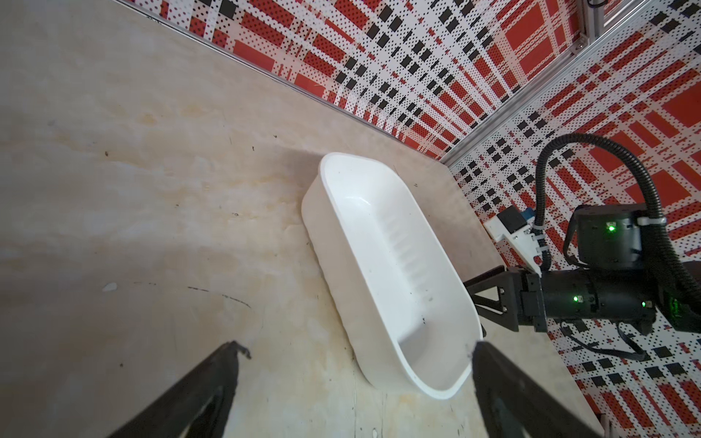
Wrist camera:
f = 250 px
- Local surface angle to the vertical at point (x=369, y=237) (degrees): 86°
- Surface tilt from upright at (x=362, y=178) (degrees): 8°
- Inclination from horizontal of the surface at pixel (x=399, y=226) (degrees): 82°
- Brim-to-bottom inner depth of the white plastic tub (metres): 0.063 metres
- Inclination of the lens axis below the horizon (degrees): 36°
